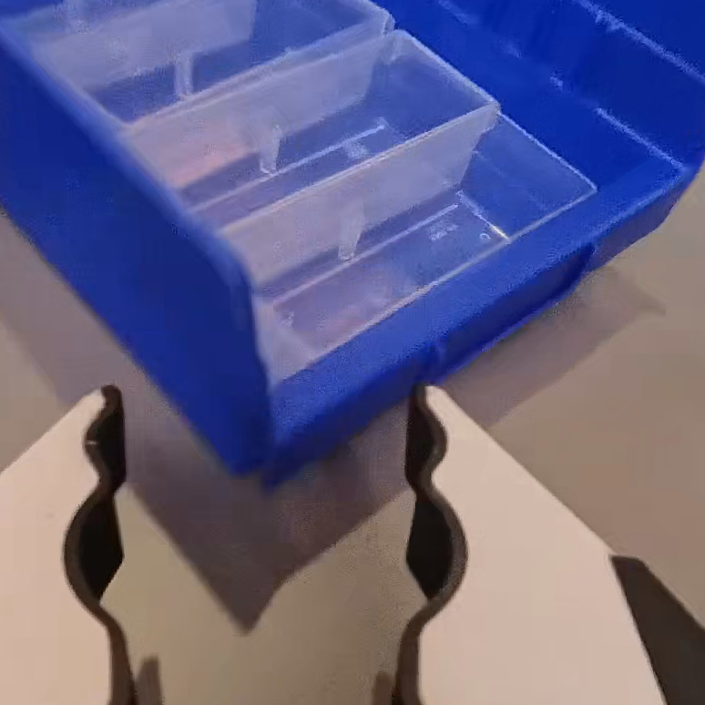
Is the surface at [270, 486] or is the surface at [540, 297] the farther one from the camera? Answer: The surface at [540, 297].
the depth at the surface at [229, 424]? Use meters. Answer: About 0.200 m.
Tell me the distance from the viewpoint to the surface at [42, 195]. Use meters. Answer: About 0.228 m.
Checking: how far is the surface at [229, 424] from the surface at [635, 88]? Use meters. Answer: About 0.202 m.
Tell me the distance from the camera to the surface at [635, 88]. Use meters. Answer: About 0.300 m.
